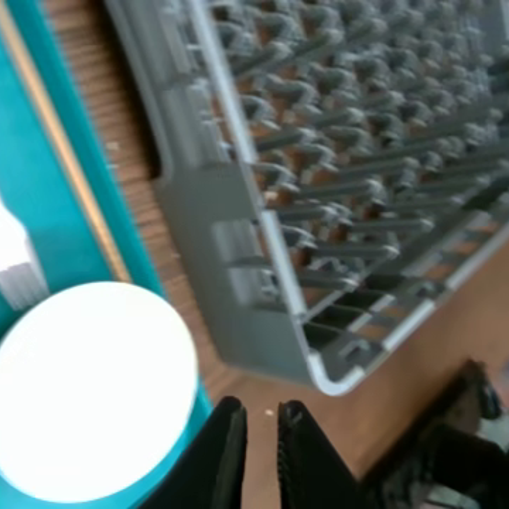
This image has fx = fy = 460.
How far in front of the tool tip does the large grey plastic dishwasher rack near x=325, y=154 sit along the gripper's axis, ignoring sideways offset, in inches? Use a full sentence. For the fingertips to be even with the large grey plastic dishwasher rack near x=325, y=154, the arm must advance 12.3 inches.
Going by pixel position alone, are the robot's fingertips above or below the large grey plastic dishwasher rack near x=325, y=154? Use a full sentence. In the image, the robot's fingertips are below the large grey plastic dishwasher rack near x=325, y=154.
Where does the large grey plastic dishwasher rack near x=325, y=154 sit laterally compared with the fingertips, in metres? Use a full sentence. Seen from the wrist camera, the large grey plastic dishwasher rack near x=325, y=154 is offset from the fingertips by 0.052 metres to the right.
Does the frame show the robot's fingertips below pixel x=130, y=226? Yes.
